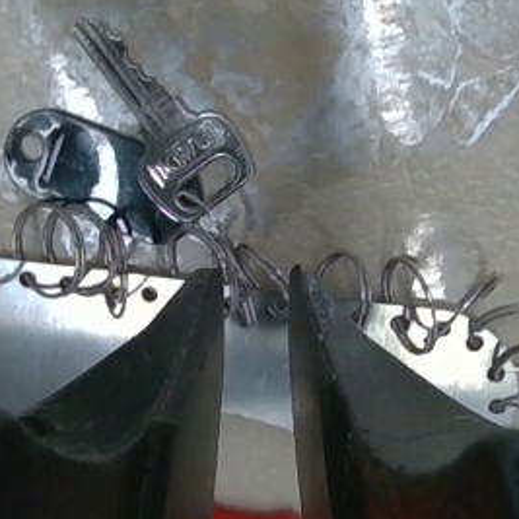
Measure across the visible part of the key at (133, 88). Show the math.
Actual size ≈ 5.4 cm
Opposite edges: (79, 21), (224, 202)
Apparent size = √((224 - 79)² + (202 - 21)²) = 232 px
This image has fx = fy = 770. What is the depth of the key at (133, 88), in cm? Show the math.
Distance = focal length · actual size / apparent size = 770 · 5.4 / 232 = 17.9 cm
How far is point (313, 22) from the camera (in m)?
0.173
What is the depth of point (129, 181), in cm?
18.2
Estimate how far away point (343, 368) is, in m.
0.093
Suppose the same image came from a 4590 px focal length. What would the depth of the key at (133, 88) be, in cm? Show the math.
Distance = focal length · actual size / apparent size = 4590 · 5.4 / 232 = 106.8 cm
